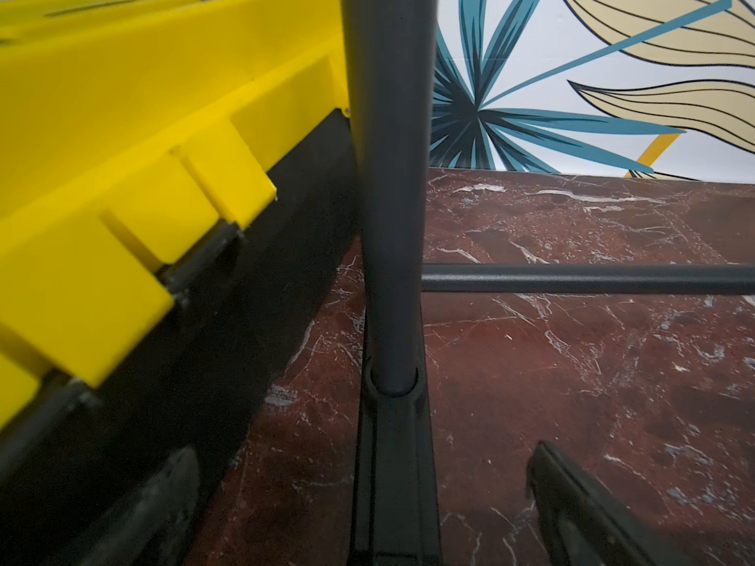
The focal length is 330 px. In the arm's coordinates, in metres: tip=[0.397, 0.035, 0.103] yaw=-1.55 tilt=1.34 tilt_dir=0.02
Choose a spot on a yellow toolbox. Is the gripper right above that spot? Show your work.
Yellow toolbox: pixel (41, 176)
Going straight down, the gripper lands at: (365, 517)
Gap right in the image ~ -0.065 m
Gap up in the image ~ 0.021 m
Image right, in the arm's axes = (cos(yaw), sin(yaw)) = (cos(-1.55), sin(-1.55)) = (0.021, -1.000)
Image up, in the arm's axes = (-sin(yaw), cos(yaw)) = (1.000, 0.021)
Move = gap right * image right + gap up * image up = -0.065 * (0.021, -1.000) + 0.021 * (1.000, 0.021) = (0.020, 0.065) m
Target = tip + move = (0.397, 0.035) + (0.020, 0.065) = (0.417, 0.100) m
Length of the move = sqrt(0.020**2 + 0.065**2) = 0.068 m
Lined up (within 0.02 m)? 0.068 >= 0.02, so no
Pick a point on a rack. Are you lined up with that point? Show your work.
Rack: pixel (384, 176)
Going straight down, the gripper lands at: (365, 517)
Gap right in the image ~ 0.006 m
Gap up in the image ~ 0.044 m
Image right, in the arm's axes = (cos(yaw), sin(yaw)) = (cos(-1.55), sin(-1.55)) = (0.021, -1.000)
Image up, in the arm's axes = (-sin(yaw), cos(yaw)) = (1.000, 0.021)
Move = gap right * image right + gap up * image up = 0.006 * (0.021, -1.000) + 0.044 * (1.000, 0.021) = (0.044, -0.005) m
Target = tip + move = (0.397, 0.035) + (0.044, -0.005) = (0.441, 0.030) m
Length of the move = sqrt(0.044**2 + (-0.005)**2) = 0.044 m
Lined up (within 0.02 m)? 0.044 >= 0.02, so no
